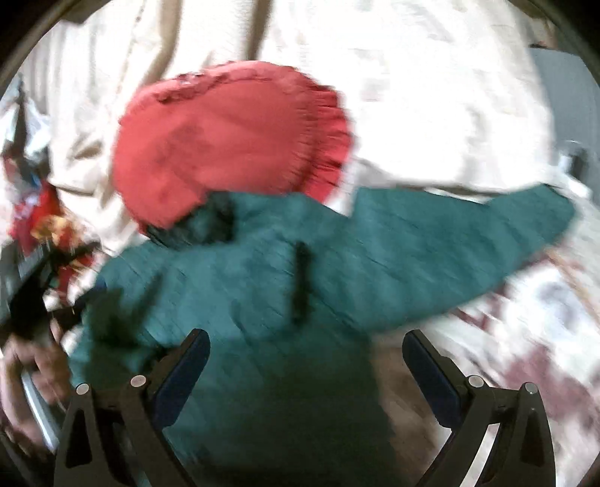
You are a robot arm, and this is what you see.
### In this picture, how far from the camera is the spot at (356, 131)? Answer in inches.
About 12.6 inches.

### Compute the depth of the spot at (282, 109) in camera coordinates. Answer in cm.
About 26.8 centimetres.

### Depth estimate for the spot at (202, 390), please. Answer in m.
About 0.167 metres.

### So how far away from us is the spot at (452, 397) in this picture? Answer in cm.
About 5.9 centimetres.

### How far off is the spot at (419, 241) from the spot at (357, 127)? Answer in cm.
About 21.7 centimetres.

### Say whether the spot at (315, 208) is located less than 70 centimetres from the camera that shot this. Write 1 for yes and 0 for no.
1

